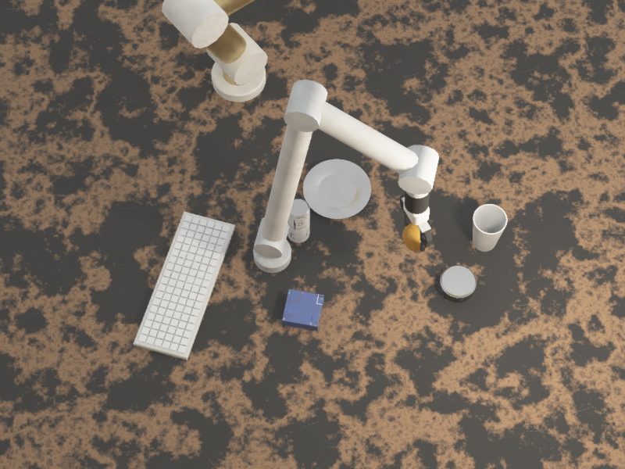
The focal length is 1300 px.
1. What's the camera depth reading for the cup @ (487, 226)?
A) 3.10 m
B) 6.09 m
A) 3.10 m
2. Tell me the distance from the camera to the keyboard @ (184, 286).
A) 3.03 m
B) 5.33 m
A) 3.03 m
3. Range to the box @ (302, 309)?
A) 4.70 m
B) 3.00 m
B) 3.00 m
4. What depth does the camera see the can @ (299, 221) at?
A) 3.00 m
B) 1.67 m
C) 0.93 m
A) 3.00 m
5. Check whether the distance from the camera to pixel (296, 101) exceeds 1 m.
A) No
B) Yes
B) Yes
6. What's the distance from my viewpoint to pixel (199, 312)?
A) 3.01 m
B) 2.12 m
A) 3.01 m
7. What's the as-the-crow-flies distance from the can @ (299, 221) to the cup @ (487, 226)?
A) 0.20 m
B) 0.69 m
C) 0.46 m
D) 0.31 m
C) 0.46 m
